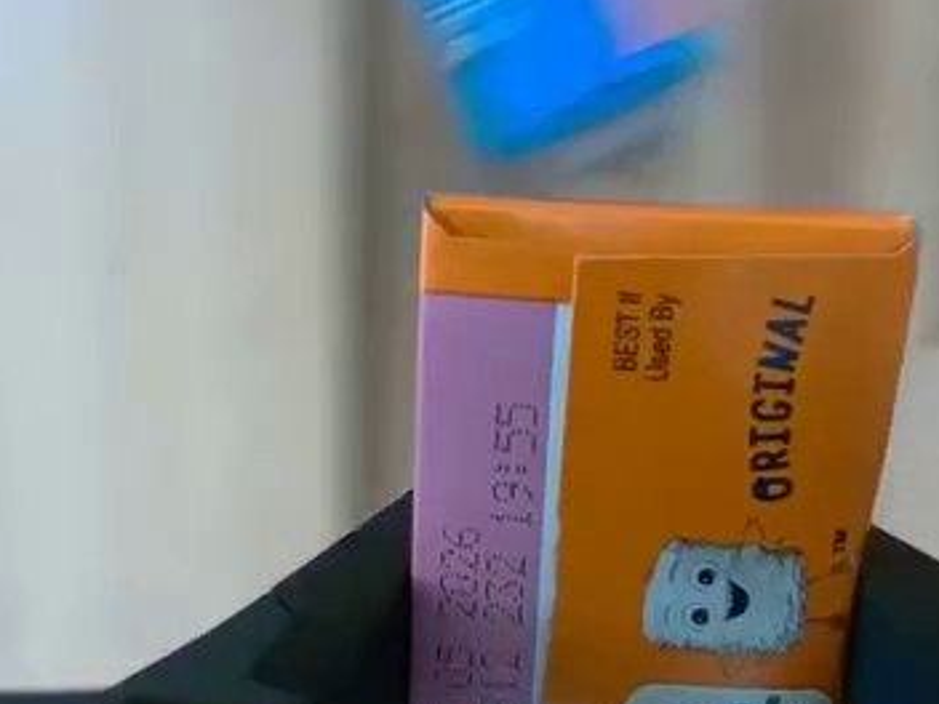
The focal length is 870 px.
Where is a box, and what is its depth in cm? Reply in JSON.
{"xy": [665, 342], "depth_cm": 7.0}
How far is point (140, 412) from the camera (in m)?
0.283
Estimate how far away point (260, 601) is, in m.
0.072
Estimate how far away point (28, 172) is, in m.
0.272
